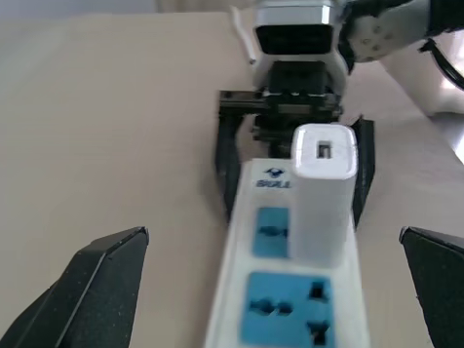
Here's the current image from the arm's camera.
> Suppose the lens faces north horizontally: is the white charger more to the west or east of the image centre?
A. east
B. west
A
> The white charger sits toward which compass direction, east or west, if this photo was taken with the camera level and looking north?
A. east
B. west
A
